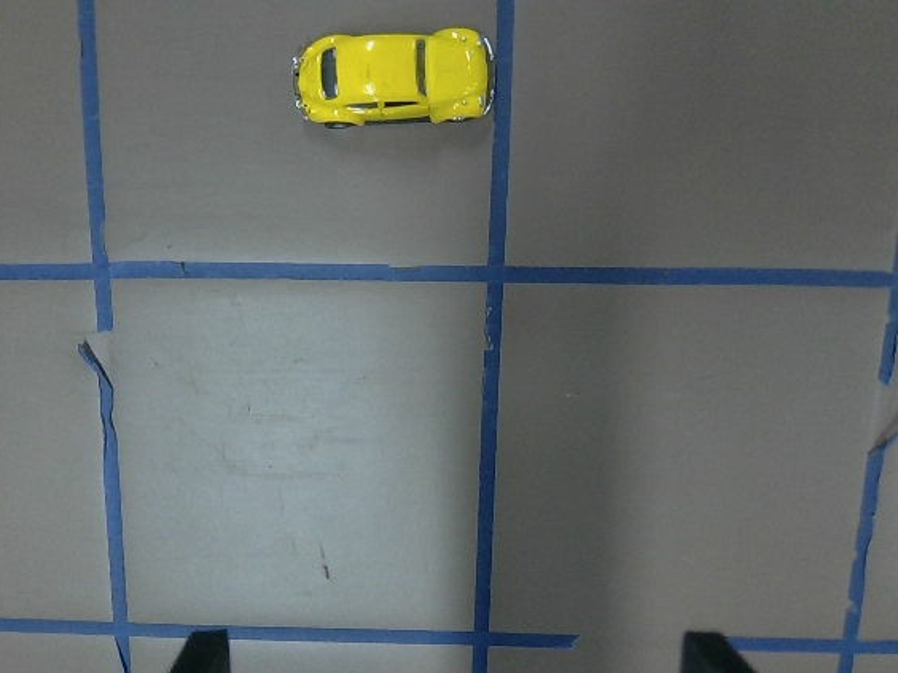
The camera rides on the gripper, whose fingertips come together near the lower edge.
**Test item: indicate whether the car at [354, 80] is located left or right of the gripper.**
left

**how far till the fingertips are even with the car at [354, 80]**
26.3 cm or so.

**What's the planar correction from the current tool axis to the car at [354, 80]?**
Move 3.5 cm left and 19.4 cm up.

